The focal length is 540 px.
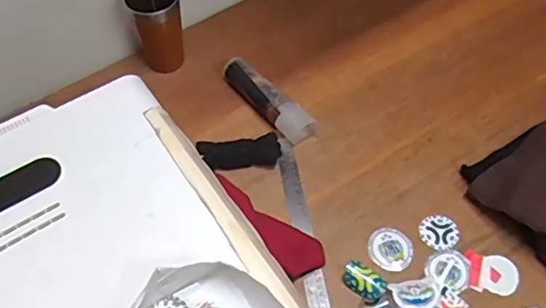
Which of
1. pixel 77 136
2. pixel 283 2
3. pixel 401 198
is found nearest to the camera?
pixel 77 136

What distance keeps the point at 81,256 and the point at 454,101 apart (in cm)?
62.9

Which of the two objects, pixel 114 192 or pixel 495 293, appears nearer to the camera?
pixel 114 192

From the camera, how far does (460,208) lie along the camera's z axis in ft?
2.632

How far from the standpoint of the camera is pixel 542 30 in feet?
3.361

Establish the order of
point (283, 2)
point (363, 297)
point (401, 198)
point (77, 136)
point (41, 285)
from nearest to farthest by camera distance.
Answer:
point (41, 285) → point (77, 136) → point (363, 297) → point (401, 198) → point (283, 2)

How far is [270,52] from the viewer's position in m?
0.971

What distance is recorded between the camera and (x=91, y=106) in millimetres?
679

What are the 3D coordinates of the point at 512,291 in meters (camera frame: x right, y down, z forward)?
(0.327, 0.187, 0.741)

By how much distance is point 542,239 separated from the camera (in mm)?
730

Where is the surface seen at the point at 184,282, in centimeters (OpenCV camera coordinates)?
(-8.9, 12.8, 54.2)

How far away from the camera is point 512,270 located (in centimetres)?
75.1

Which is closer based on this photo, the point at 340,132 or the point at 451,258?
the point at 451,258

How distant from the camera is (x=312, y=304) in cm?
72.3

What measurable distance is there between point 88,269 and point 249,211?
25.6 centimetres

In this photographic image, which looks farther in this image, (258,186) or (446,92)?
(446,92)

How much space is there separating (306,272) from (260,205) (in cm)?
12.2

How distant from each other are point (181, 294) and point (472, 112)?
1.904 ft

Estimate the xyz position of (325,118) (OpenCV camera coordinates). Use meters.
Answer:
(0.085, -0.057, 0.874)

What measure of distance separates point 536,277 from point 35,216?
0.648m

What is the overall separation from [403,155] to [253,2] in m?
0.414

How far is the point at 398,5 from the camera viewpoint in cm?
102.2

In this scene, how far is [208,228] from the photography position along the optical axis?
1.955ft
